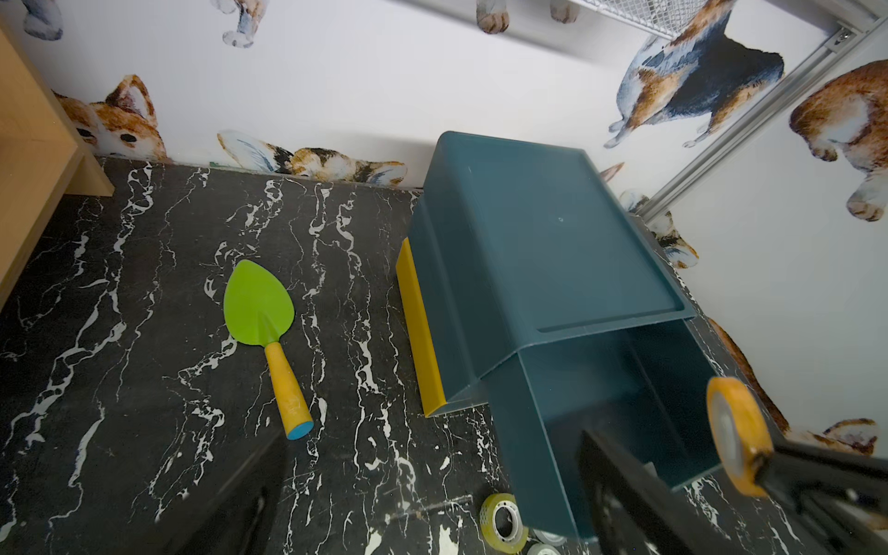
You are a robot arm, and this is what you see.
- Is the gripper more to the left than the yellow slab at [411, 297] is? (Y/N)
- N
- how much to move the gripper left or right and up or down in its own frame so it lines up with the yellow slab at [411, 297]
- left by 2.8 cm and down by 11.6 cm
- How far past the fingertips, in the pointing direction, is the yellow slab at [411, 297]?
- 27.2 cm
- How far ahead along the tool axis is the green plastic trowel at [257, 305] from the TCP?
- 25.2 cm
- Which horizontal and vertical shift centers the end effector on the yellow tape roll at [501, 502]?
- right by 7.2 cm and down by 27.1 cm
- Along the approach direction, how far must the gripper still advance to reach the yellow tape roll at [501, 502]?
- 13.1 cm
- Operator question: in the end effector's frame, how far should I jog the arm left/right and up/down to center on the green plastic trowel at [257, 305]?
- left by 21.1 cm and down by 11.4 cm
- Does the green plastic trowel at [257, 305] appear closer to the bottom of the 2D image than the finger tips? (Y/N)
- N
